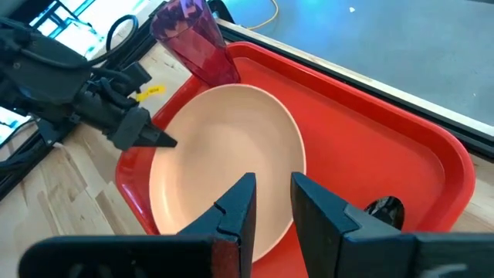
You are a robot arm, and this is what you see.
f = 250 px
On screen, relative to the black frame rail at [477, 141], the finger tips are lower.
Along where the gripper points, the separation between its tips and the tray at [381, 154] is 205 millimeters.
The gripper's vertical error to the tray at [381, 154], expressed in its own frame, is 77 millimeters down.
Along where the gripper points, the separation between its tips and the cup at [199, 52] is 285 millimeters.
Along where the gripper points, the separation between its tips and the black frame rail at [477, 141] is 177 millimeters.
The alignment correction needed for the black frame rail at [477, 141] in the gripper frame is 254 millimeters right and 49 millimeters down.
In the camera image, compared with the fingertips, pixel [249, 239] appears lower.
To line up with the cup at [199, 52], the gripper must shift left.
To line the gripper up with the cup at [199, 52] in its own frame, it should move 86 millimeters left and 46 millimeters up.
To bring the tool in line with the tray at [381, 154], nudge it right.
